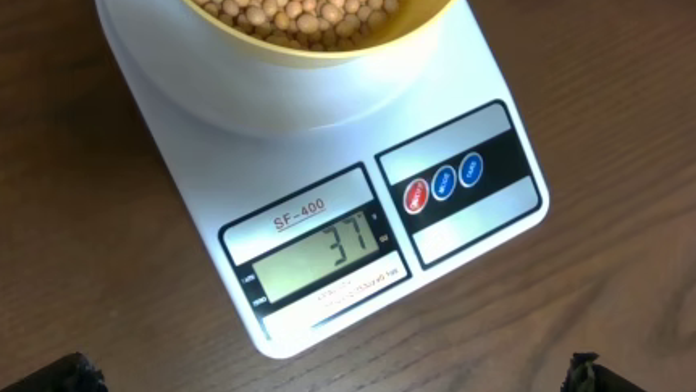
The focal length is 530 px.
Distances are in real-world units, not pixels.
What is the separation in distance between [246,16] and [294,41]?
20mm

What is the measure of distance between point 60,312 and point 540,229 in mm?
225

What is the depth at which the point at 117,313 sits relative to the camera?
0.220m

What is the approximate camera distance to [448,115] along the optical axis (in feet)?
0.779

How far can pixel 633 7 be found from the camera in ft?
0.959

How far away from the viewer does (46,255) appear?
0.217 m

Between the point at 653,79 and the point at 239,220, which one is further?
the point at 653,79

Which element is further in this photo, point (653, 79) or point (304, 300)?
point (653, 79)

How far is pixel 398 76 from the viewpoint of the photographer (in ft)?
0.717

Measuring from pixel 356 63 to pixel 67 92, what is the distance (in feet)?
0.418

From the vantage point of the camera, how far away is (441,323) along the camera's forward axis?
25.0 centimetres

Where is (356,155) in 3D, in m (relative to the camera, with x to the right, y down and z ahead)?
(0.003, -0.017, 0.226)

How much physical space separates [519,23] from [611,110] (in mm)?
68

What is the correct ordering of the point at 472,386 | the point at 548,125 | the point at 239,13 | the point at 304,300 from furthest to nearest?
the point at 548,125 → the point at 472,386 → the point at 304,300 → the point at 239,13

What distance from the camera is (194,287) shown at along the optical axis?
0.228 metres

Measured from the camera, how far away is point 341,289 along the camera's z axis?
0.224m

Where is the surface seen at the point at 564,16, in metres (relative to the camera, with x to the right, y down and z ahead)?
(0.115, -0.095, 0.282)

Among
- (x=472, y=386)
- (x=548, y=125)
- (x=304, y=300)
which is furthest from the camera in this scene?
(x=548, y=125)

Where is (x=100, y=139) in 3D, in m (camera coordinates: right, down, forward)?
(-0.108, -0.025, 0.227)

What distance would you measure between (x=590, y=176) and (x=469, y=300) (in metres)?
0.094

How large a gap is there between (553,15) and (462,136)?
0.323ft

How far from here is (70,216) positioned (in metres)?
0.221

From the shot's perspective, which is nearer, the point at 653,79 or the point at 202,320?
the point at 202,320
